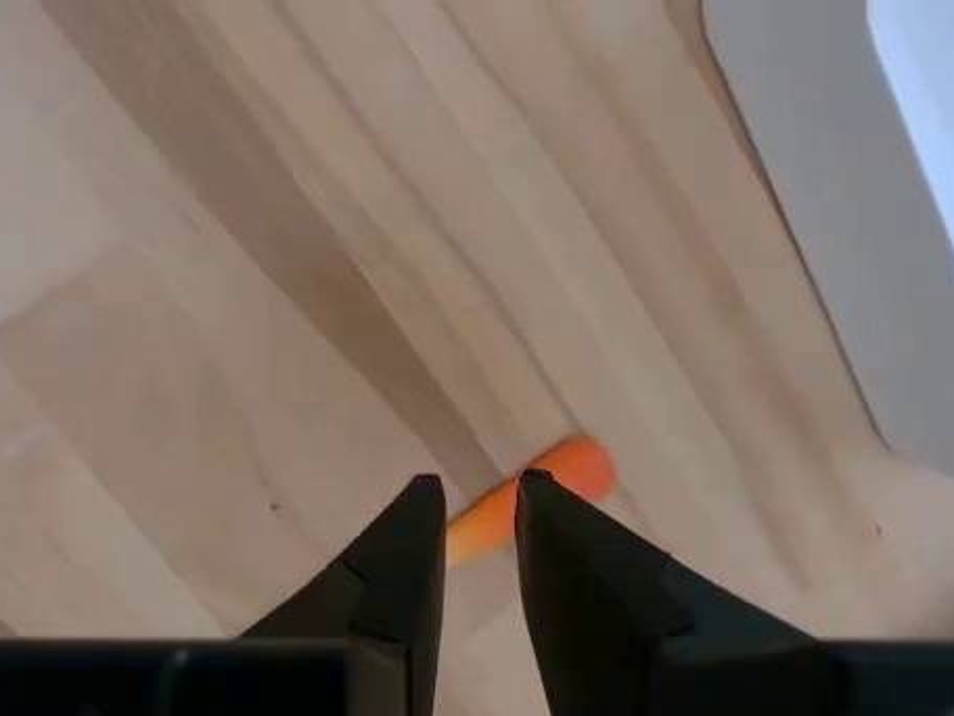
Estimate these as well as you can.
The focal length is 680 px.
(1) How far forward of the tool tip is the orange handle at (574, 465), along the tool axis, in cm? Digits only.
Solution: 8.6
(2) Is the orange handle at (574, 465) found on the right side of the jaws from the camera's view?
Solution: yep
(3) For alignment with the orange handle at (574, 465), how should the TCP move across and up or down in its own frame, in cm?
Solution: right by 3.5, down by 4.0
